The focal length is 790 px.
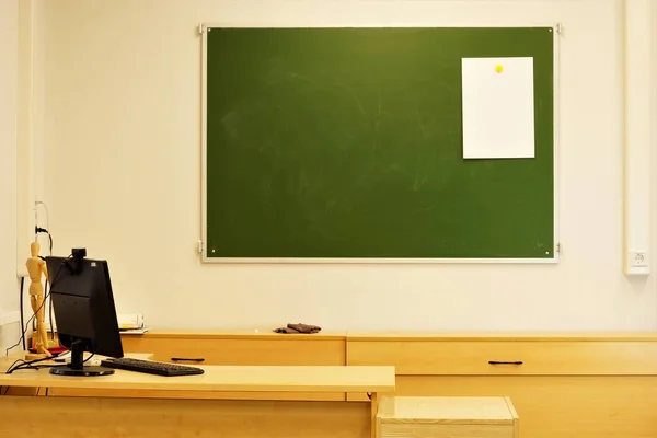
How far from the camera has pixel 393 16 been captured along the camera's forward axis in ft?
15.0

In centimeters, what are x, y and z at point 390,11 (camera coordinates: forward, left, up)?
(457, -36, 121)

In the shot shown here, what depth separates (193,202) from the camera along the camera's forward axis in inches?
181

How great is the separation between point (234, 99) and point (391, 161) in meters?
0.98

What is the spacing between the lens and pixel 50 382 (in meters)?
3.03

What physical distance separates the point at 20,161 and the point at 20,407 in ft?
5.37

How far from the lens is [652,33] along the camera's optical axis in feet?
14.8

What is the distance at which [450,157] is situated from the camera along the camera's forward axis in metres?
4.53

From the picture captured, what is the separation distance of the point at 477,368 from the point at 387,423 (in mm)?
1281

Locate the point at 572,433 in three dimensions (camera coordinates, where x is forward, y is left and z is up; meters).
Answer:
(4.14, -1.28, -1.13)

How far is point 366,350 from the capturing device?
166 inches

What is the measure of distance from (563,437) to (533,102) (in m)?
1.86

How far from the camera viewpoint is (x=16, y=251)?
430 cm

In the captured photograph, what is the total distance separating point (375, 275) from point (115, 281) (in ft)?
4.99

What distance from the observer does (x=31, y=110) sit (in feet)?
14.4

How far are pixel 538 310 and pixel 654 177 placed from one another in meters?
1.01

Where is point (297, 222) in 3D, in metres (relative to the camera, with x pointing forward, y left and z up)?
(4.56, 0.18, -0.02)

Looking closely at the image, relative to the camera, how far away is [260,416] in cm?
312
